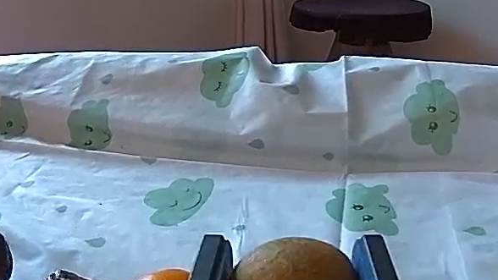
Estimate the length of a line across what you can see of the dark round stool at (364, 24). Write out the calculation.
Real size ≈ 57.1 cm
Edge pixels: (293, 29), (432, 20)
Size in the image = √((432 - 293)² + (29 - 20)²) = 139 px
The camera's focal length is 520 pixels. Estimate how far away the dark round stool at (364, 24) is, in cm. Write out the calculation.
Depth = focal length × real size / size in the image = 520 × 57.1 / 139 = 213.6 cm
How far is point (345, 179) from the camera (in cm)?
37.2
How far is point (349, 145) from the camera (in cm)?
39.3
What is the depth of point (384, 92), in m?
0.416
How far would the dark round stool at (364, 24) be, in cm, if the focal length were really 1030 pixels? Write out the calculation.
Depth = focal length × real size / size in the image = 1030 × 57.1 / 139 = 423.1 cm
